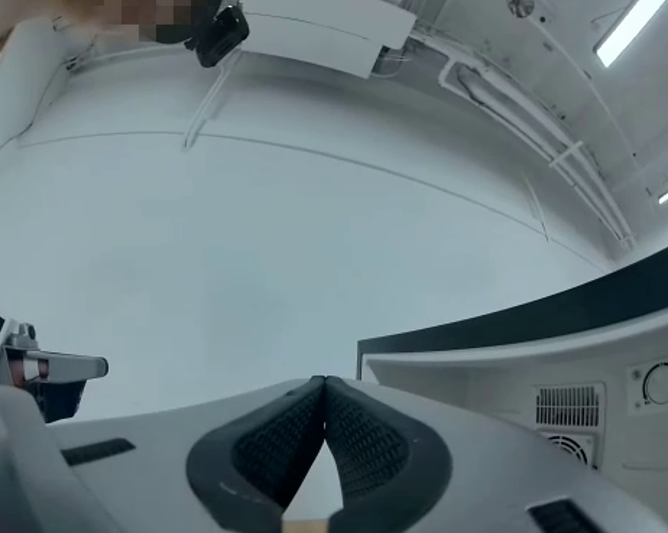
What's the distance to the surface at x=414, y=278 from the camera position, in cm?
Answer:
Looks like 89.8 cm.
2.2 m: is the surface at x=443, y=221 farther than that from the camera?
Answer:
No
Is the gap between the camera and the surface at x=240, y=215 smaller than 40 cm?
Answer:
No
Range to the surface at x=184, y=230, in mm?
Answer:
Maybe 703 mm.
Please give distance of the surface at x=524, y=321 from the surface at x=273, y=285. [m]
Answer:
approx 0.706 m
